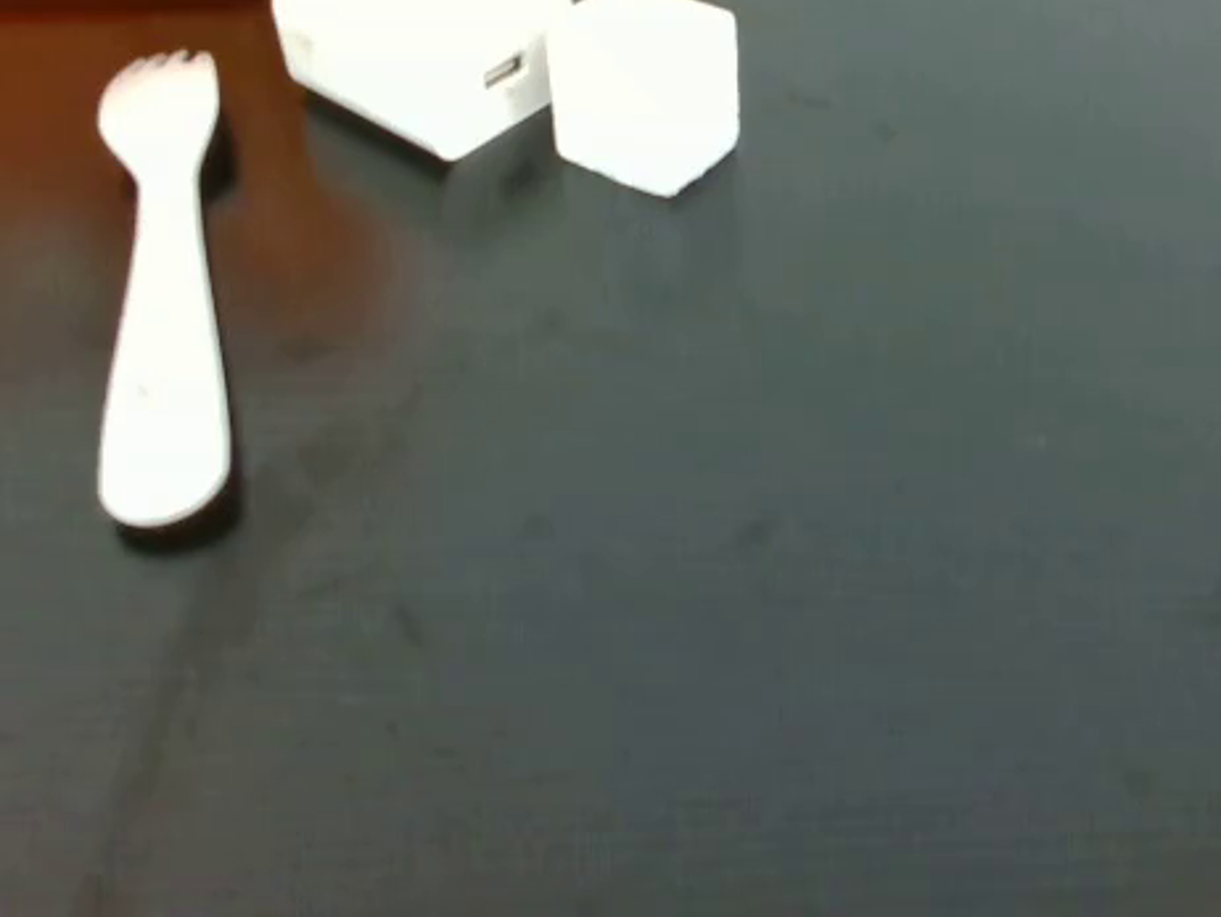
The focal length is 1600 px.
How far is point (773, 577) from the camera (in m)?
0.28
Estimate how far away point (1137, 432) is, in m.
0.31
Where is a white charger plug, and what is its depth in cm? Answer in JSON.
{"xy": [418, 35], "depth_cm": 36.4}
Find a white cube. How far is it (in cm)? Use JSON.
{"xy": [646, 85], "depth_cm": 34.9}
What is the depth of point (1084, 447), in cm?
30.7
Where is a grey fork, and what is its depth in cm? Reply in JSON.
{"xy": [167, 299], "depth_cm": 32.3}
